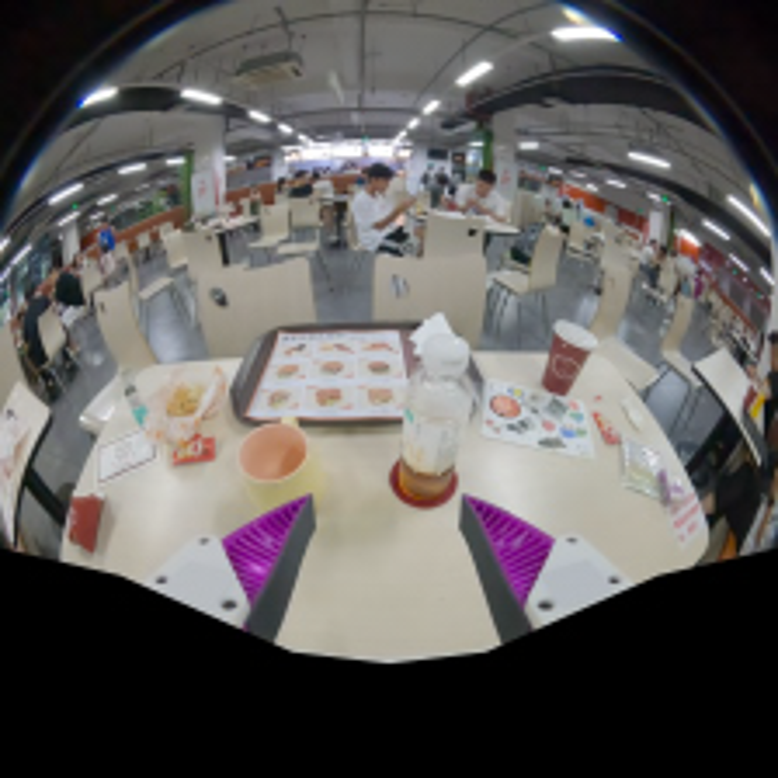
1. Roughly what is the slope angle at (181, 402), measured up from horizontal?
17°
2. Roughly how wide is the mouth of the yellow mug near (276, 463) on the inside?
8 centimetres
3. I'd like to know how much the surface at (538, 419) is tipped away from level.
1°
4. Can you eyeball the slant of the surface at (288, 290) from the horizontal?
76°
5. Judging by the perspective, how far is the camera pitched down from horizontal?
40°
